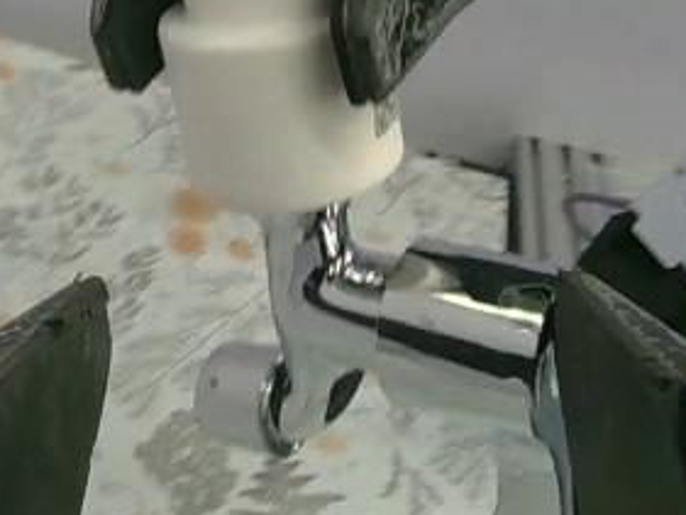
The white elbow fitting located at 255,52 is at a depth of 13.6 cm.
The point at 535,113 is at a depth of 86.1 cm.
The point at 167,340 is at a depth of 60.8 cm.
The point at 328,377 is at a depth of 19.0 cm.
The point at 140,37 is at a depth of 15.2 cm.
The point at 101,47 is at a depth of 14.9 cm.
In this image, the depth of the point at 484,98 is roughly 85.6 cm.
The point at 657,93 has a depth from the camera of 83.4 cm.
